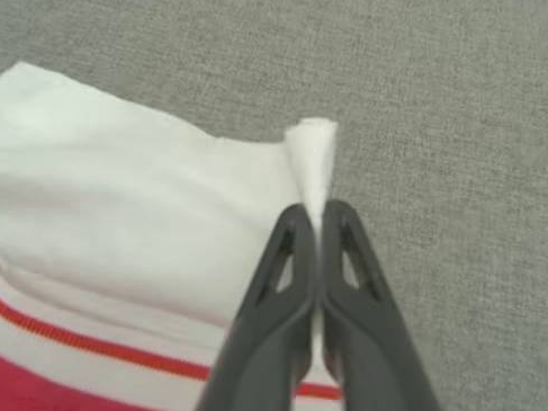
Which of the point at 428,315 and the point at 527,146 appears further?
the point at 527,146

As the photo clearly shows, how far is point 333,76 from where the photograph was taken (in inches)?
7.52

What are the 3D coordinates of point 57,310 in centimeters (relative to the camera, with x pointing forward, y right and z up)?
(15.0, -5.7, -2.8)

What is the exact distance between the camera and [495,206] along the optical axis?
17.4cm

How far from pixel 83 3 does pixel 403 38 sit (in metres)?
0.117

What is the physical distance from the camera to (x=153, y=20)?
7.74 inches

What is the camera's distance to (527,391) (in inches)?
6.02

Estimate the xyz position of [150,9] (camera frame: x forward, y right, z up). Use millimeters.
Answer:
(199, -45, 71)

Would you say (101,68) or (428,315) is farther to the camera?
(101,68)

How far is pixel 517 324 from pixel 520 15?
12.5cm

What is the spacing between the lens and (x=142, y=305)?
150mm

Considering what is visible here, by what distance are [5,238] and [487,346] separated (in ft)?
0.446

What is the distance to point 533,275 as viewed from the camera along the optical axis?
166 millimetres

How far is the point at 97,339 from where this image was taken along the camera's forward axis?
149mm

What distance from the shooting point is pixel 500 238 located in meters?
0.170

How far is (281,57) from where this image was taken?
0.193 m

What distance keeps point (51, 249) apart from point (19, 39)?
0.274ft

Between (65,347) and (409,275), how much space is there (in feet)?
0.316

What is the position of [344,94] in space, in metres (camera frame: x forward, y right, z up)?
(0.188, 0.024, 0.038)

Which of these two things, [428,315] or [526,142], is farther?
[526,142]

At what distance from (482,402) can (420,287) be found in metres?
0.034
